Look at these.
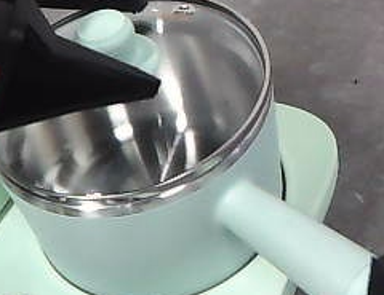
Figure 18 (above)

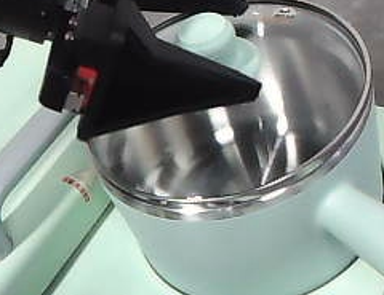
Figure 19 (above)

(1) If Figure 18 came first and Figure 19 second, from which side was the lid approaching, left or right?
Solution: Left
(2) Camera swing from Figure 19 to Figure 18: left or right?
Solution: Right
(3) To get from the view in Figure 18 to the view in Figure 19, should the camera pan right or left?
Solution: Left
